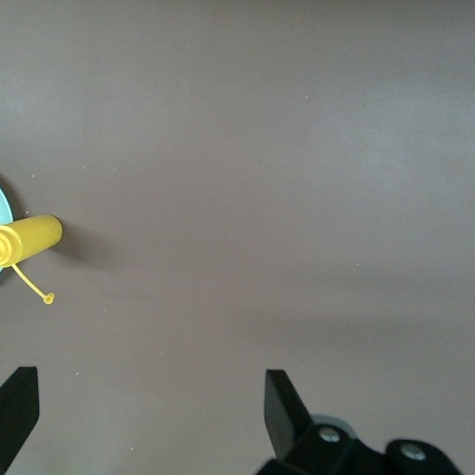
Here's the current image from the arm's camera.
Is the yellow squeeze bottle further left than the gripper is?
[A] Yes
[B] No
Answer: A
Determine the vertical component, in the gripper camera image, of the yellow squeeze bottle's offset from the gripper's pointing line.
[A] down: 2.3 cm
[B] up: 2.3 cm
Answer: B
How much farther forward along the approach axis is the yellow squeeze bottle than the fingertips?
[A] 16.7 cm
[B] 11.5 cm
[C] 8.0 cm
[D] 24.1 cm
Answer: D
